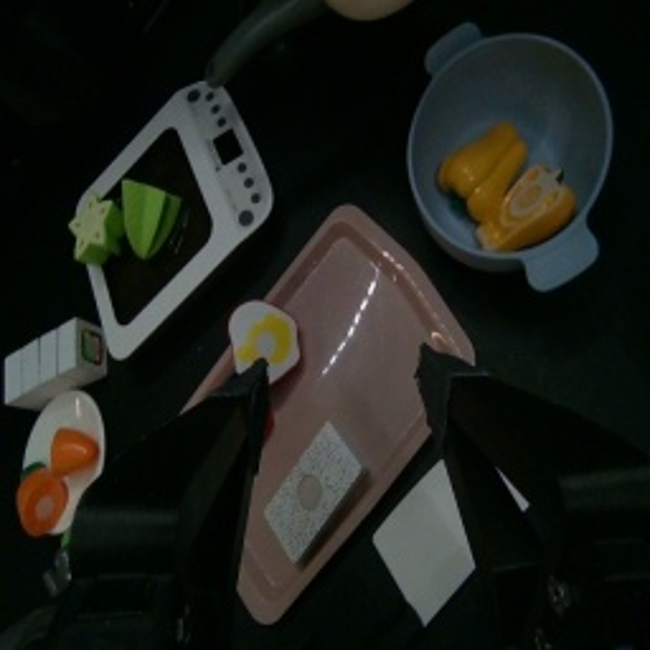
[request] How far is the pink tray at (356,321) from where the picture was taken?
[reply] Depth: 30.9 cm.
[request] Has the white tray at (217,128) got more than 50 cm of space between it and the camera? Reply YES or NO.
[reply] NO
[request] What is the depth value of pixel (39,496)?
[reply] Roughly 35.7 cm from the viewpoint.
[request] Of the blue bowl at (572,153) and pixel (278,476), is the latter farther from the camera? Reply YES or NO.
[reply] YES
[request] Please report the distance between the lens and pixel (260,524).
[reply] Its depth is about 30.4 cm.
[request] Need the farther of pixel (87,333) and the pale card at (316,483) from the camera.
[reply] Looks like pixel (87,333).
